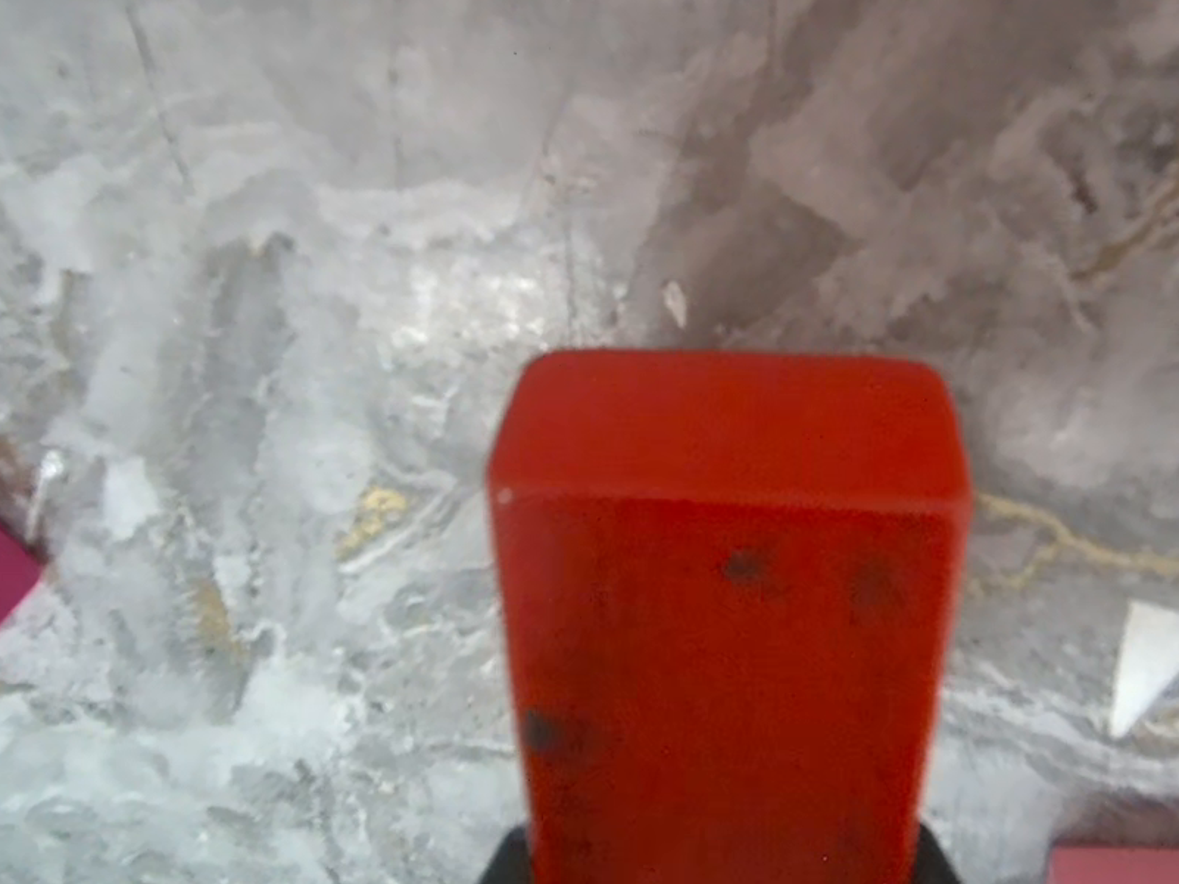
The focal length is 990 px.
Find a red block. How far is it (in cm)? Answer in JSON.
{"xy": [735, 502], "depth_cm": 5.9}
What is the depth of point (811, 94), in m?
0.079
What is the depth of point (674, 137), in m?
0.081
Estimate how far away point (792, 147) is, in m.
0.081
